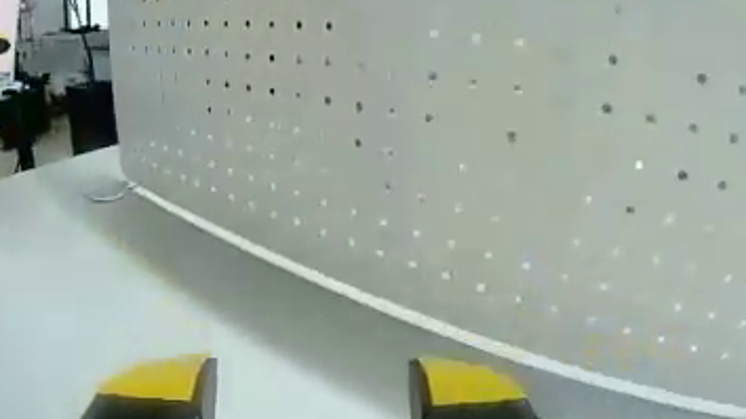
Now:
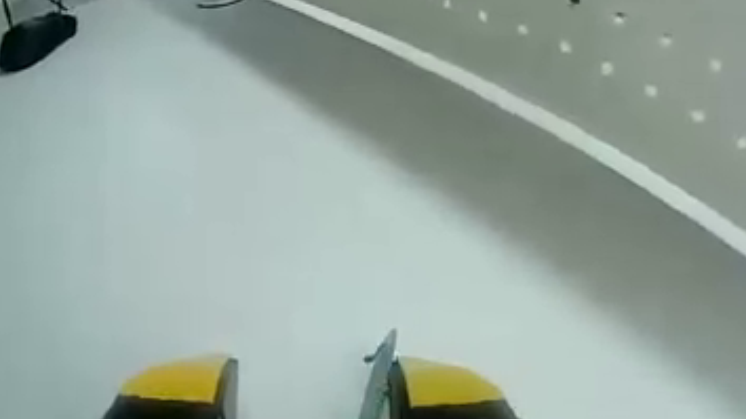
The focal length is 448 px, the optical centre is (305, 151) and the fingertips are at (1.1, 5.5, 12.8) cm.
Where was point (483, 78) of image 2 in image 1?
[311, 269]
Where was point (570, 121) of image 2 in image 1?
[378, 296]
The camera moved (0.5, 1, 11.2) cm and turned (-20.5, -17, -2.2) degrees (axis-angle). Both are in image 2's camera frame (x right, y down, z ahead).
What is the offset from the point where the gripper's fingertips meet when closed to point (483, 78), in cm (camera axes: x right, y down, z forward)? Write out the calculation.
Same point in image 1: (311, 269)
Lens distortion: too large to triangulate
Estimated depth ~ 24.6 cm
Right of the camera ~ 10.5 cm
Down from the camera ~ -4.3 cm
From the fingertips = (right, down, depth) - fingertips = (10.5, -4.3, 24.6) - (1.1, 5.5, 12.8) = (9.4, -9.8, 11.8) cm
Between the fingers? no
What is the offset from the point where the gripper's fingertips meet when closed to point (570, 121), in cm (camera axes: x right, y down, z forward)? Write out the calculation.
Same point in image 1: (378, 296)
Lens distortion: too large to triangulate
Estimated depth ~ 20.4 cm
Right of the camera ~ 13.8 cm
Down from the camera ~ -1.6 cm
From the fingertips = (right, down, depth) - fingertips = (13.8, -1.6, 20.4) - (1.1, 5.5, 12.8) = (12.7, -7.1, 7.6) cm
Between the fingers? no
